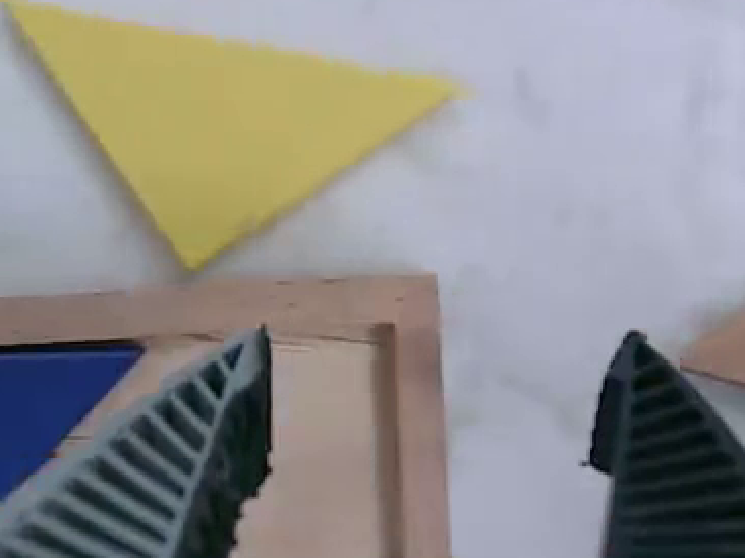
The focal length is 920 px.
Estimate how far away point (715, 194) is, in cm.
19.0
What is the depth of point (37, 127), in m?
0.19
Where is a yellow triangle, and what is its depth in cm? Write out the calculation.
Position in the image: (224, 131)
Edges: (190, 267), (232, 43)
Size in the image = sqrt((232 - 190)^2 + (267 - 43)^2) = 228 px
Real size: about 4.5 cm
Depth = focal length * real size / size in the image = 920 * 4.5 / 228 = 18.2 cm
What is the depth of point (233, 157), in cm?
18.3
